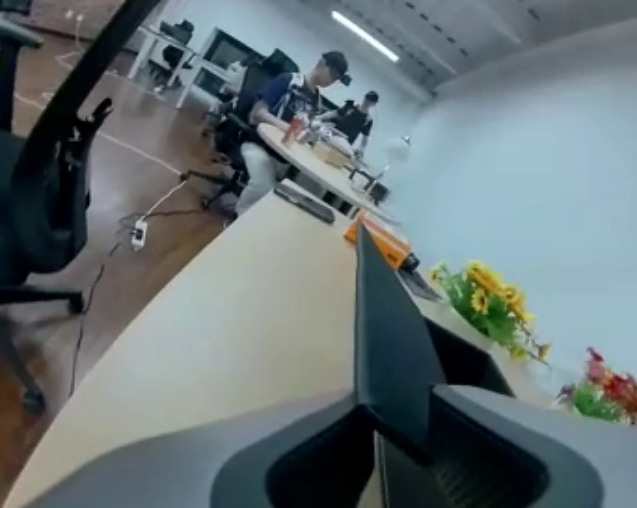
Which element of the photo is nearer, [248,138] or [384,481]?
[384,481]

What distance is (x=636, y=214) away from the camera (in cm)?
61.5

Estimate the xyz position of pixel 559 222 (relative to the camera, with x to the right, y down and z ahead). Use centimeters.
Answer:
(110.3, -15.5, 98.2)

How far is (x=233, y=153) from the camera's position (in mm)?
1984

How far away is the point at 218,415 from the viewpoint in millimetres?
196

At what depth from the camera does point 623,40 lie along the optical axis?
83.7 centimetres

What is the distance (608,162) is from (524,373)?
1.124 metres

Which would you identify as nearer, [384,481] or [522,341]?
[384,481]

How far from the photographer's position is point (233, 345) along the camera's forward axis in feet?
0.858

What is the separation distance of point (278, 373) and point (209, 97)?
5471 millimetres

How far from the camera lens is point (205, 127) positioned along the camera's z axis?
3.755 m

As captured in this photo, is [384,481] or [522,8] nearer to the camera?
[384,481]

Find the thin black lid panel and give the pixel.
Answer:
(388, 334)

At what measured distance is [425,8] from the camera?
2988mm

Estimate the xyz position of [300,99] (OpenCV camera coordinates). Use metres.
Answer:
(-0.163, -1.066, 1.851)

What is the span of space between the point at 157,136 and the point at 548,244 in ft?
11.056

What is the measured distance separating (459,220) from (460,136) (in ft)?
4.229

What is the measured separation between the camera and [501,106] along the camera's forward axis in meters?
2.002
